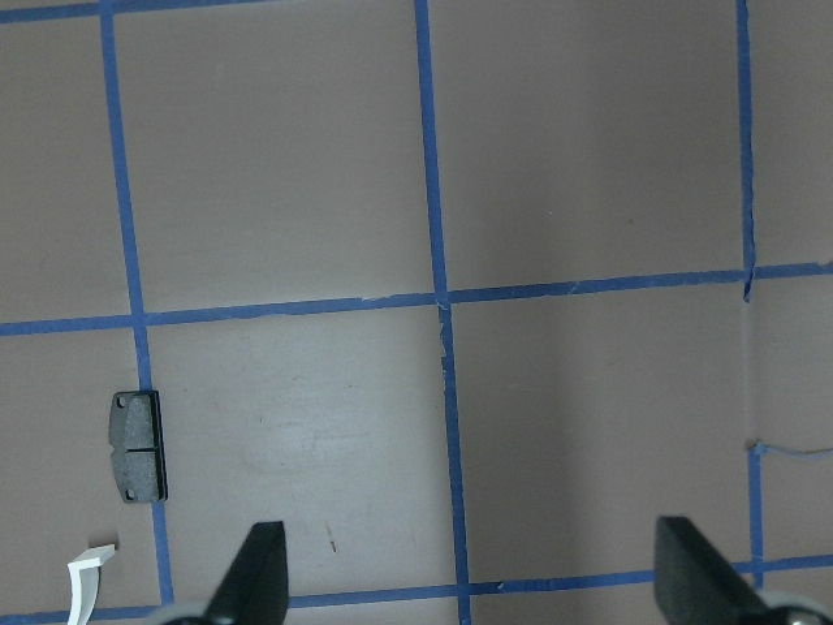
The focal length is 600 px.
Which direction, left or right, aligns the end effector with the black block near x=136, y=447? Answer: Left
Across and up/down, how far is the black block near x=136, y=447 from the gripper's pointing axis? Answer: Left: 23.7 cm, down: 8.1 cm
